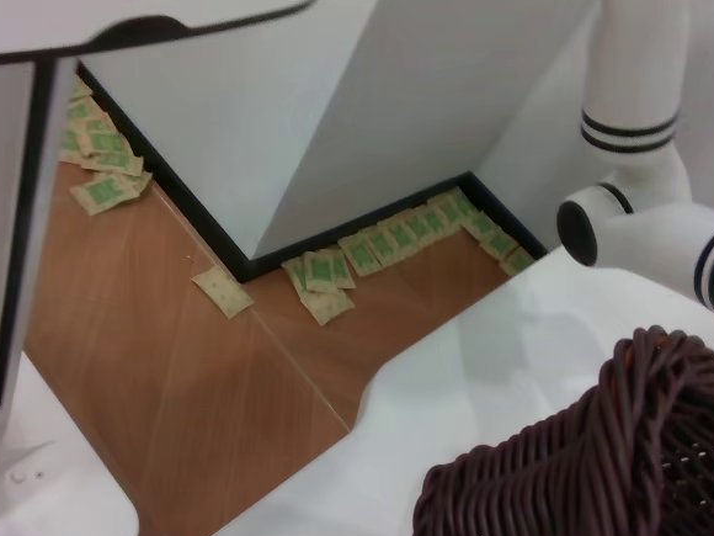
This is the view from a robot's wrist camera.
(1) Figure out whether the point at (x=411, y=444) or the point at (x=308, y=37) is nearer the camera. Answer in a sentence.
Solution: The point at (x=411, y=444) is nearer the lens.
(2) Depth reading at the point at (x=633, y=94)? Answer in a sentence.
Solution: It's roughly 47 centimeters from the lens.
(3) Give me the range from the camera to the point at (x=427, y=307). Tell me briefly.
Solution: Around 179 centimeters.
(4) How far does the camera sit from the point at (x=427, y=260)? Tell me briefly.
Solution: Close to 190 centimeters.
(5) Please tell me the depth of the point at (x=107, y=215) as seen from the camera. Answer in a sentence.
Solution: The point at (x=107, y=215) sits about 154 centimeters away.
